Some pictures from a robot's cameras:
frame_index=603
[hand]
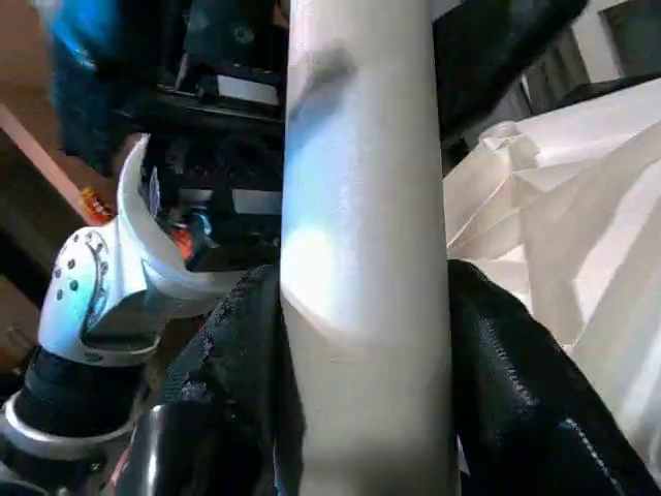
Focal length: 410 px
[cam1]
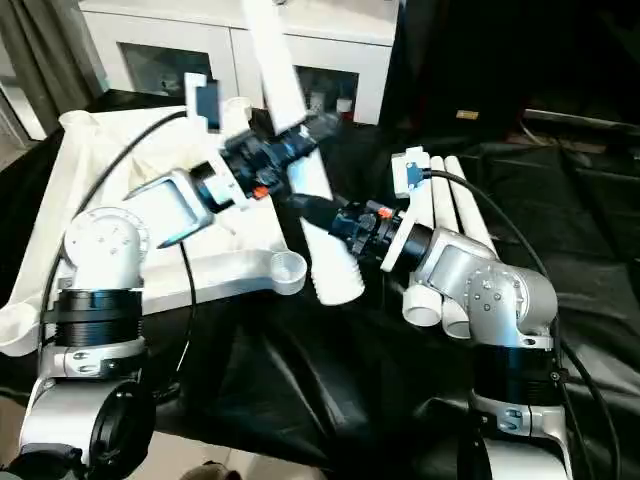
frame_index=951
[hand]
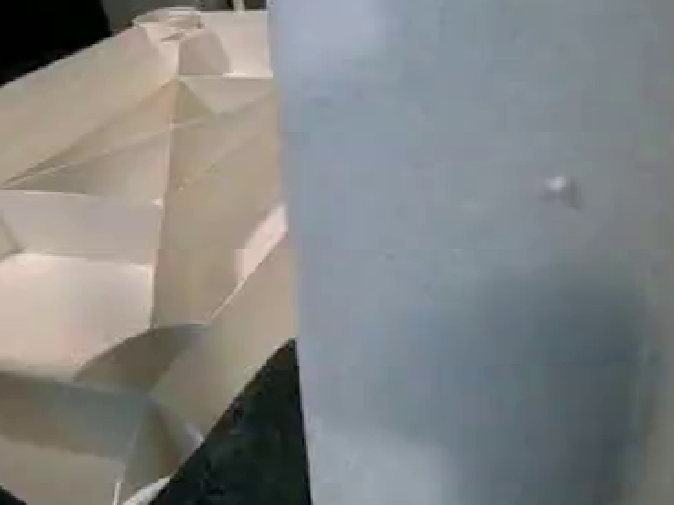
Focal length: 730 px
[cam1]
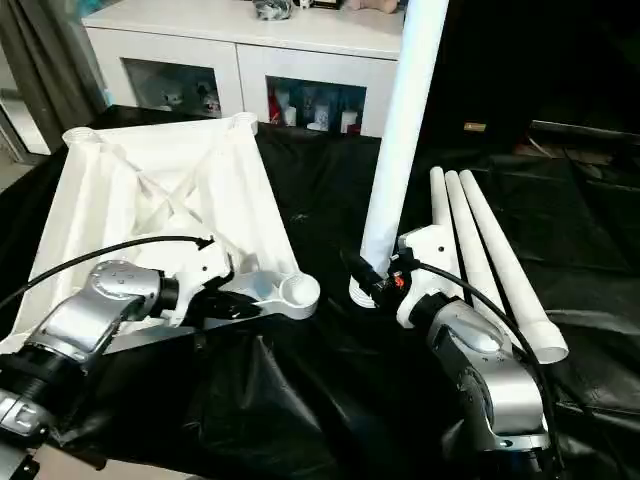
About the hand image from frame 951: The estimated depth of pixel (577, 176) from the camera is 0.05 metres.
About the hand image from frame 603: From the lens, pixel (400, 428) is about 0.08 metres away.
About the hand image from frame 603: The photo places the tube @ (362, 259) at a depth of 0.08 metres.
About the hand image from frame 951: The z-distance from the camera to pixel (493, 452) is 0.05 metres.
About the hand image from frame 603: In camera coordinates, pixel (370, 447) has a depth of 0.08 metres.
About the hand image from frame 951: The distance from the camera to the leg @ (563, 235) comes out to 0.05 metres.
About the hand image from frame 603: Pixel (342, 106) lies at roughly 0.10 metres from the camera.
